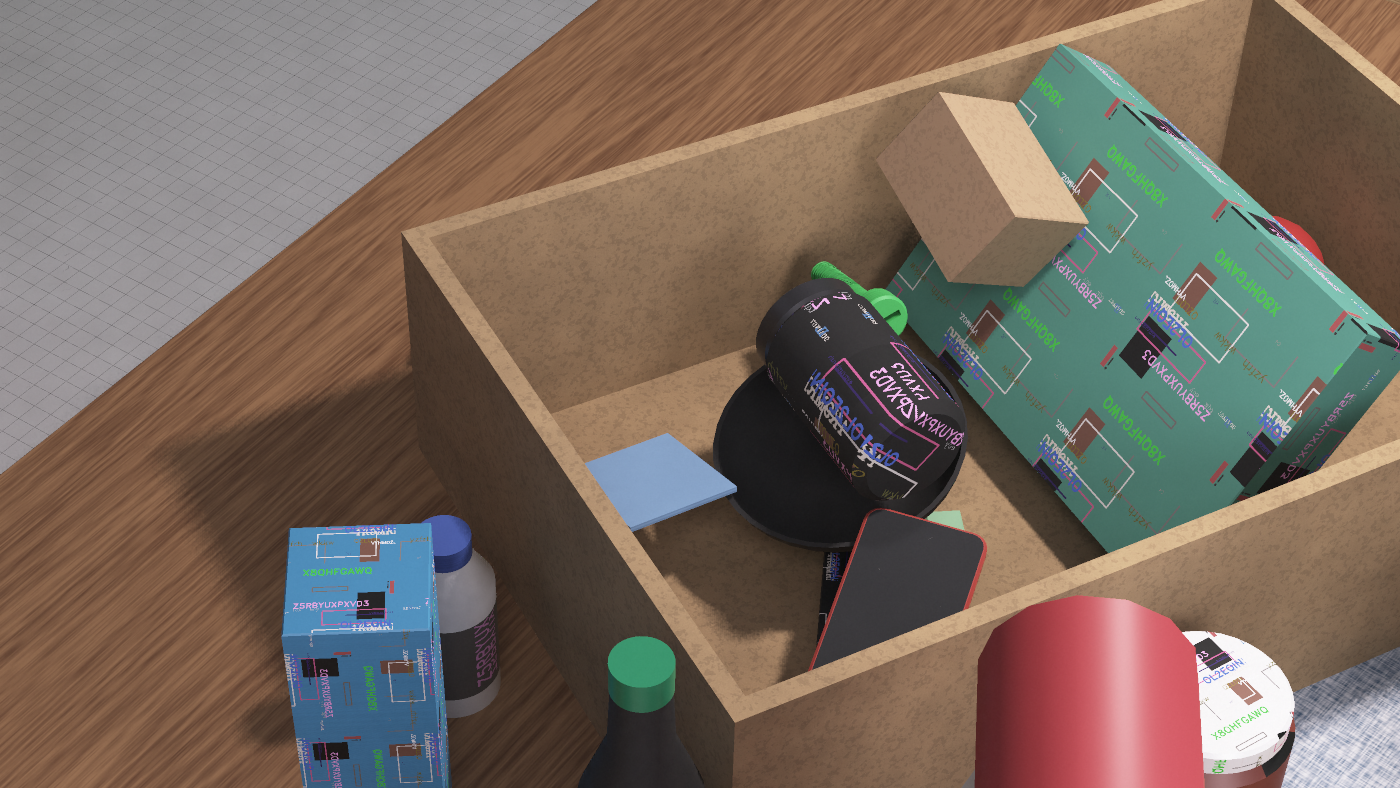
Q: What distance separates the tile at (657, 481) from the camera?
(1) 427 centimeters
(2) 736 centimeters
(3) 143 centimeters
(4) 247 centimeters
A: 3
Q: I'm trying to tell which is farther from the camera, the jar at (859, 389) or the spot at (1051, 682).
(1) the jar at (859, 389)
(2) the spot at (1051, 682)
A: 1
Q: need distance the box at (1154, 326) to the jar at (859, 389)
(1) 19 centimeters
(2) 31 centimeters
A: 1
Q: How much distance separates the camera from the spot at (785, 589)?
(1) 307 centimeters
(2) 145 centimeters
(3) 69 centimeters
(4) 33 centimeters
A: 2
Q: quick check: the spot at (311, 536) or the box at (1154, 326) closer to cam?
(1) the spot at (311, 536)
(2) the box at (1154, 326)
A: 1
